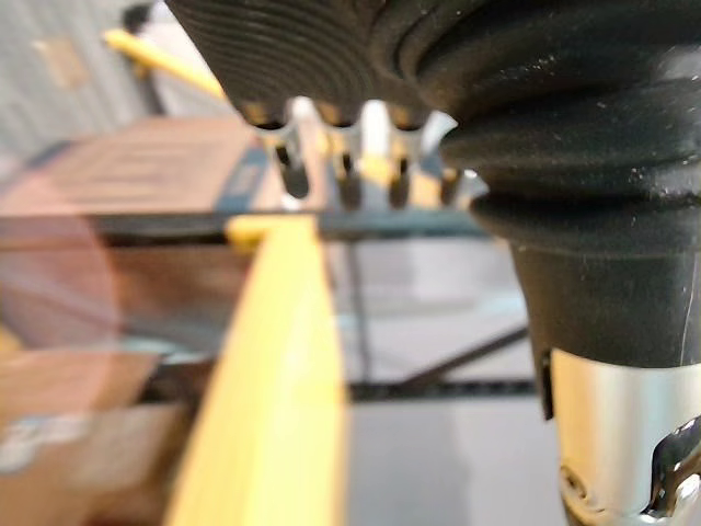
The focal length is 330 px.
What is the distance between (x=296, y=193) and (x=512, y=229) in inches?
3.62

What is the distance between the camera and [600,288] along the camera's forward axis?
7.4 cm

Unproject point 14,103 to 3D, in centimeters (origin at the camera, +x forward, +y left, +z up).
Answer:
(76.9, 81.3, 40.1)

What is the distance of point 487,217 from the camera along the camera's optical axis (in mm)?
80

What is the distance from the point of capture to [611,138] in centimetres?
5.2

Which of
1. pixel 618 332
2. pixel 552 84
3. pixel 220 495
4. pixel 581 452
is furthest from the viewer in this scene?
pixel 220 495

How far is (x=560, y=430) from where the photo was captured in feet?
0.35

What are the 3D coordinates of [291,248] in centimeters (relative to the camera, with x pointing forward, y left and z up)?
(38.3, 7.9, 3.0)

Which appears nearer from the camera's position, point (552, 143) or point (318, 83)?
point (552, 143)

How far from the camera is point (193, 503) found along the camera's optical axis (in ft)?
0.67

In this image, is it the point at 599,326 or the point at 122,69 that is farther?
the point at 122,69

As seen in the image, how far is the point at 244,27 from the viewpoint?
0.07m

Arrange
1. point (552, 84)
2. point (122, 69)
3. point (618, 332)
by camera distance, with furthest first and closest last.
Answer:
point (122, 69), point (618, 332), point (552, 84)

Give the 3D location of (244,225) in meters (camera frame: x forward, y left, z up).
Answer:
(0.411, 0.143, 0.060)

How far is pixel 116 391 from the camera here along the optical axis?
0.42 metres

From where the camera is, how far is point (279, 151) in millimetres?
118

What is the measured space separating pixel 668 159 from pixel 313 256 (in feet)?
1.20

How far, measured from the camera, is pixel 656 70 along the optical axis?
0.05m

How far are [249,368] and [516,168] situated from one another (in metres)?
0.26

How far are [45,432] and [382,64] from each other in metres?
0.53

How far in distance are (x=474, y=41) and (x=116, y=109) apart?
141.3cm

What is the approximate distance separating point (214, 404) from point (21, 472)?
11.65 inches

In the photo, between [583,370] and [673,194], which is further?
[583,370]
